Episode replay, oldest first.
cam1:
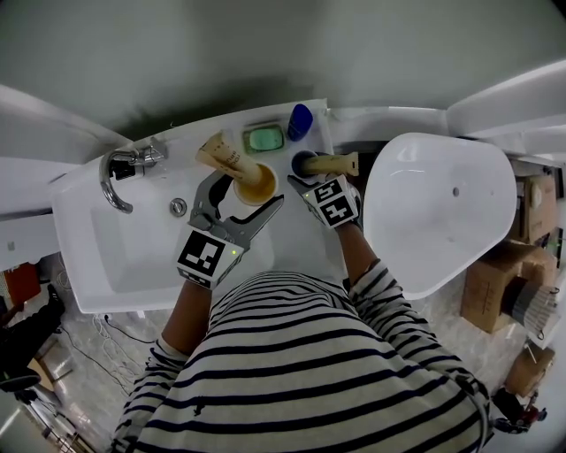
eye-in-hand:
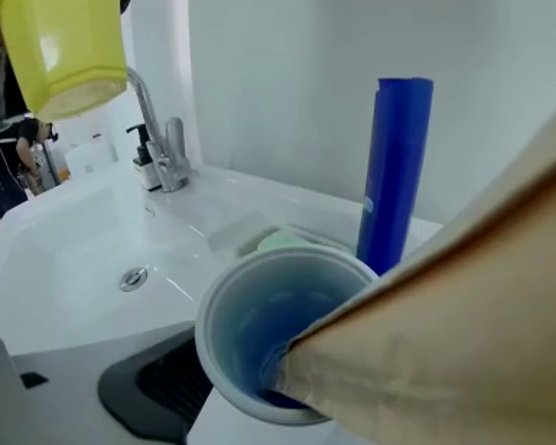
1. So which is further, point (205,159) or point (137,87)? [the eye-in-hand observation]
point (205,159)
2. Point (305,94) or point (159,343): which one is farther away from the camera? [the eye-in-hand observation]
point (305,94)
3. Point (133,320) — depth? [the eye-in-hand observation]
around 34.4 centimeters
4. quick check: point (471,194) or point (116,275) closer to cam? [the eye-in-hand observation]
point (471,194)
